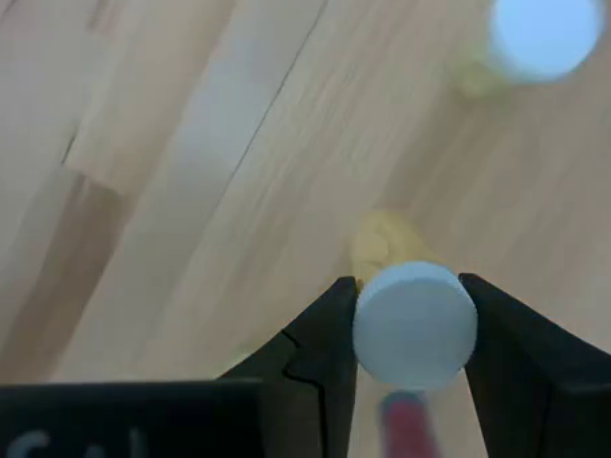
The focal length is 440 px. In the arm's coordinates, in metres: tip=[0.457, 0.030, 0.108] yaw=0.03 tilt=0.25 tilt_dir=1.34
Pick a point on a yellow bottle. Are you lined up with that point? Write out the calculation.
Yellow bottle: pixel (416, 326)
Going straight down, the gripper lands at: (404, 296)
Gap right in the picture ~ -0.001 m
Gap up in the picture ~ 0.001 m
Picture right, in the arm's axes = (cos(yaw), sin(yaw)) = (cos(0.03), sin(0.03)) = (1.000, 0.030)
Picture up, in the arm's axes = (-sin(yaw), cos(yaw)) = (-0.030, 1.000)
Move = gap right * picture right + gap up * picture up = -0.001 * (1.000, 0.030) + 0.001 * (-0.030, 1.000) = (-0.001, 0.001) m
New position = tip + move = (0.457, 0.030) + (-0.001, 0.001) = (0.456, 0.031) m
Length of the move = sqrt((-0.001)**2 + 0.001**2) = 0.001 m
Lined up (within 0.02 m)? 0.001 < 0.02, so yes
